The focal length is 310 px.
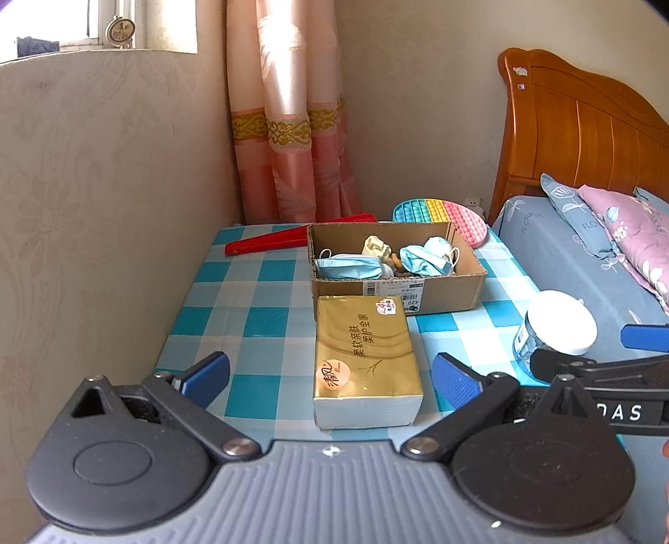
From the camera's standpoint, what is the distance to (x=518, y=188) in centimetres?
100.3

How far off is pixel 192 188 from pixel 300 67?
289mm

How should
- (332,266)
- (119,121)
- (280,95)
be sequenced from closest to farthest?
(119,121)
(332,266)
(280,95)

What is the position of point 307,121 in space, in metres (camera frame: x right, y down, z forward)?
(-0.044, -0.297, 0.535)

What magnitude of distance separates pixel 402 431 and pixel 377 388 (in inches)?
2.63

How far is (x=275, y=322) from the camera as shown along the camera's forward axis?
39.0 centimetres

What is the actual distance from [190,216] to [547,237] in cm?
95.2

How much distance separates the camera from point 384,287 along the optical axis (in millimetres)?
353

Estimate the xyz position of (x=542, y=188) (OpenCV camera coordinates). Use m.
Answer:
(0.812, -0.351, 0.961)

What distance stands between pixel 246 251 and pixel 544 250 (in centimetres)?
85.8

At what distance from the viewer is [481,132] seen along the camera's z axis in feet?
3.47

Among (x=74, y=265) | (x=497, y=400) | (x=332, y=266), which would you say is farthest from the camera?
(x=332, y=266)

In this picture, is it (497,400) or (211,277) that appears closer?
(497,400)

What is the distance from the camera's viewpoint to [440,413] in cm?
27.9

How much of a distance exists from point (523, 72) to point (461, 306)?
3.487 ft

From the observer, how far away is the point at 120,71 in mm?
216

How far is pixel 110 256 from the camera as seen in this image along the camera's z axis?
0.831 feet

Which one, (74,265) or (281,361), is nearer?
(74,265)

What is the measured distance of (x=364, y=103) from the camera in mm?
1017

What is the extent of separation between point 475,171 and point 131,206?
1266 millimetres

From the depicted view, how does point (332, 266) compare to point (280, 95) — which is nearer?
point (332, 266)

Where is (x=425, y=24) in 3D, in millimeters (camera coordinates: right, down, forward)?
(344, -926, 812)

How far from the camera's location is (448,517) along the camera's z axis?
37 millimetres
